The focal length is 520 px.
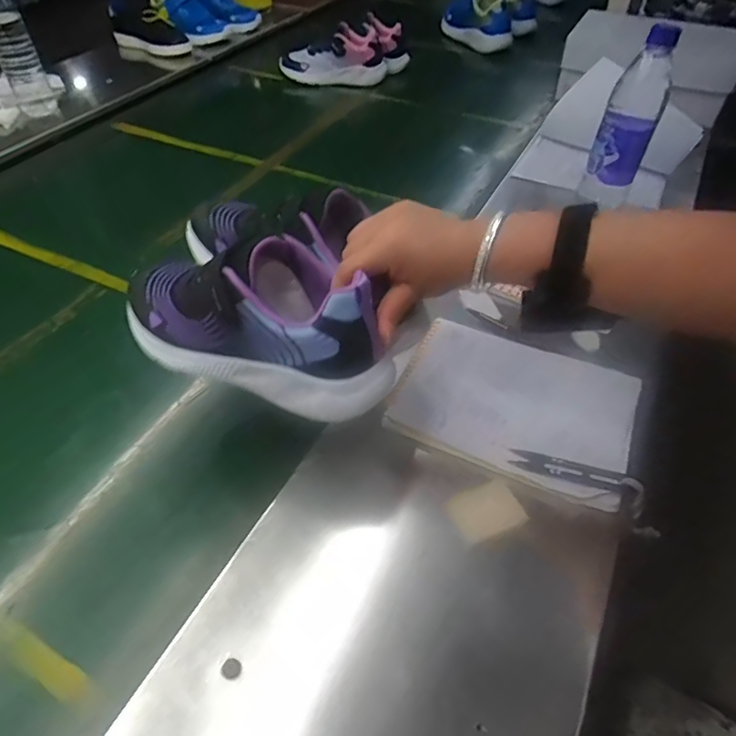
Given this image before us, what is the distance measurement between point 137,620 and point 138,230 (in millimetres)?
816

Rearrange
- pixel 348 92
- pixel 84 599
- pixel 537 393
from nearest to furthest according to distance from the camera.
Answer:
pixel 84 599
pixel 537 393
pixel 348 92

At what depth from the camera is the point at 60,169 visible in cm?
94.7

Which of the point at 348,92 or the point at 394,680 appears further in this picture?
the point at 348,92

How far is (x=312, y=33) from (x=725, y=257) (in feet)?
3.364

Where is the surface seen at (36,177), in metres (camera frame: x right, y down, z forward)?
(-0.602, -0.347, 0.941)

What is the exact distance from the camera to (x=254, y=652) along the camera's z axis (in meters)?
0.361

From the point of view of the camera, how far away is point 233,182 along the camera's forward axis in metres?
0.901

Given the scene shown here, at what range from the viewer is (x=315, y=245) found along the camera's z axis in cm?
40.3

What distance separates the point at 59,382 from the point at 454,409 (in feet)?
1.616

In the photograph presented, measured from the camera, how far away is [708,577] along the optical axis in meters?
0.522

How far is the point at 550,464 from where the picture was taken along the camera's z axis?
442 millimetres

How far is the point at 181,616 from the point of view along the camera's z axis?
398 mm

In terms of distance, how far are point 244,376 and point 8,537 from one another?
0.454 m

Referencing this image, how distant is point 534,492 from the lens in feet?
1.431

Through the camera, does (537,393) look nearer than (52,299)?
Yes

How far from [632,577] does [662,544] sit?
0.059 metres

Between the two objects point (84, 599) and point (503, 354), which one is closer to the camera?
point (84, 599)

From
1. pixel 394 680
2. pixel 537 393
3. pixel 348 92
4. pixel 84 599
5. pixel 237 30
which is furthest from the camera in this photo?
pixel 237 30

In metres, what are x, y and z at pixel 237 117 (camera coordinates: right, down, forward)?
(-0.379, -0.727, 1.499)

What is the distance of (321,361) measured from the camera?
356 mm

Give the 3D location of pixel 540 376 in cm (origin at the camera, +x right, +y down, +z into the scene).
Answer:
(16.7, 0.8, 50.0)

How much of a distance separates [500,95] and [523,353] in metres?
0.960
